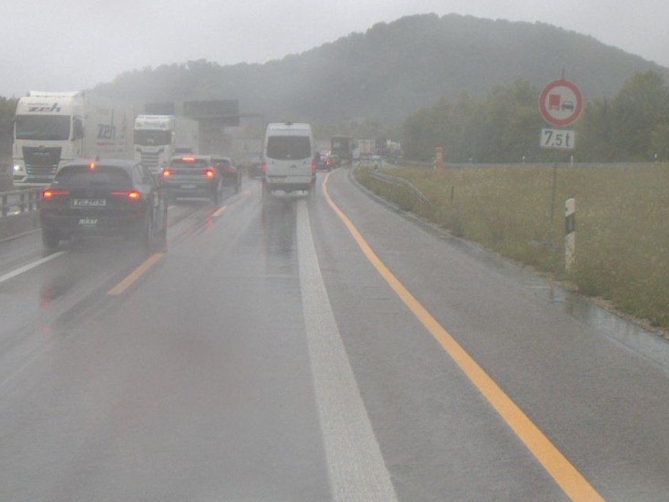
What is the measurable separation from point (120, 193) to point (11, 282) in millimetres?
4130

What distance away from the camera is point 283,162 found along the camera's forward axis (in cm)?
4404

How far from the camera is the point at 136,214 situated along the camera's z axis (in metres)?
19.2

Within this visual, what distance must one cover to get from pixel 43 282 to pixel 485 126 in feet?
24.8

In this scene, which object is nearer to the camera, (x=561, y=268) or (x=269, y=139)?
(x=561, y=268)

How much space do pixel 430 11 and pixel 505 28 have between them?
50.1 inches

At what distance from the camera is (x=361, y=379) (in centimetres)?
901

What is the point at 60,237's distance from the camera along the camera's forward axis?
62.9ft

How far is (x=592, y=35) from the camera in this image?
66.7 feet

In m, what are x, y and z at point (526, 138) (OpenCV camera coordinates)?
(3.17, -1.78, 20.60)

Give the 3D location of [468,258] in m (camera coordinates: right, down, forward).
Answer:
(2.21, 0.11, 20.71)

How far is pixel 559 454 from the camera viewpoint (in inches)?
267

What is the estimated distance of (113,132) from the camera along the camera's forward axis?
19.1 metres

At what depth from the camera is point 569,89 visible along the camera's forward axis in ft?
67.0

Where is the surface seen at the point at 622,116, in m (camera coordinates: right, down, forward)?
(4.69, -2.10, 20.36)

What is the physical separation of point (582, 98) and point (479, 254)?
9.77ft

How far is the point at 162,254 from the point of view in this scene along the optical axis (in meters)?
19.5

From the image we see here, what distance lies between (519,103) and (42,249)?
26.3ft

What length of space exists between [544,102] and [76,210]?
7731 millimetres

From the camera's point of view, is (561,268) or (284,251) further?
(284,251)
